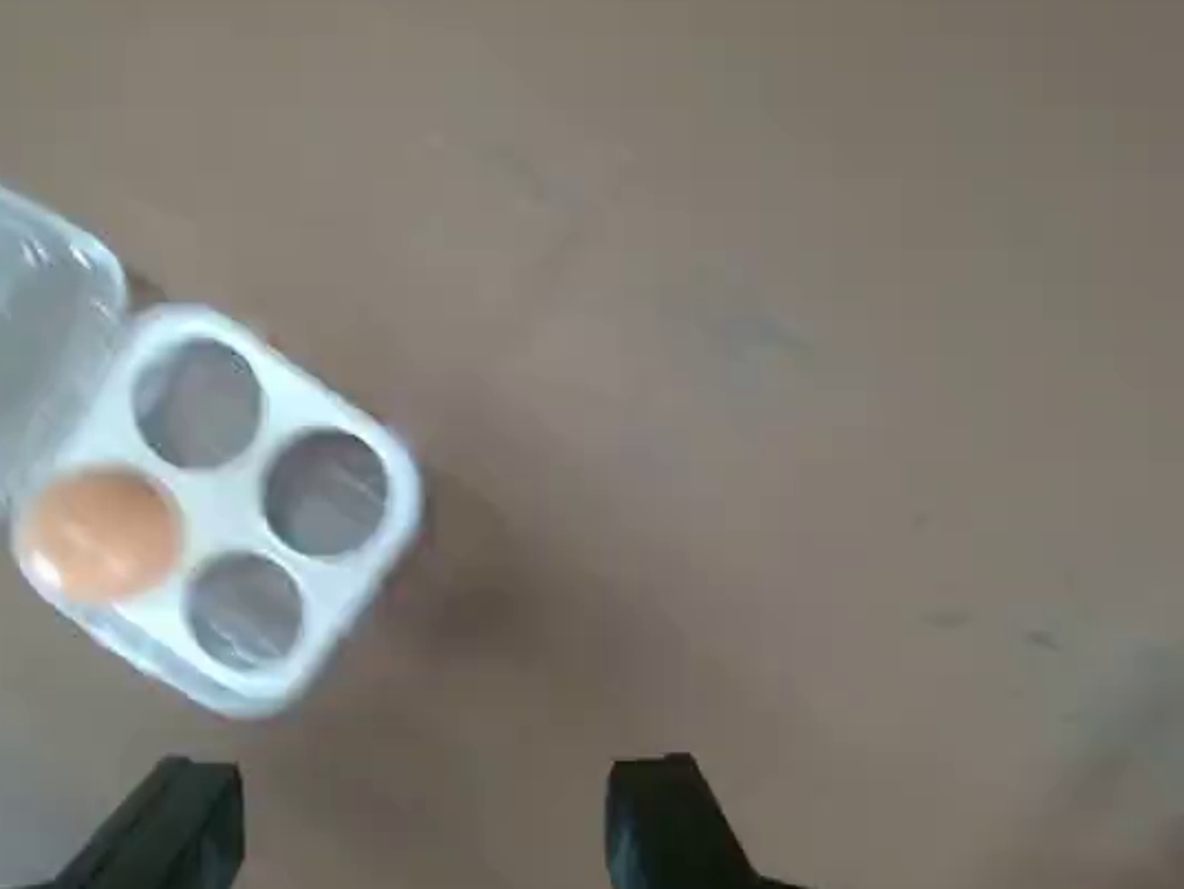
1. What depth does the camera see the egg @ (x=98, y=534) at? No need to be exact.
approx. 23 cm
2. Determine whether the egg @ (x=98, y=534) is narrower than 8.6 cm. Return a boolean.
true
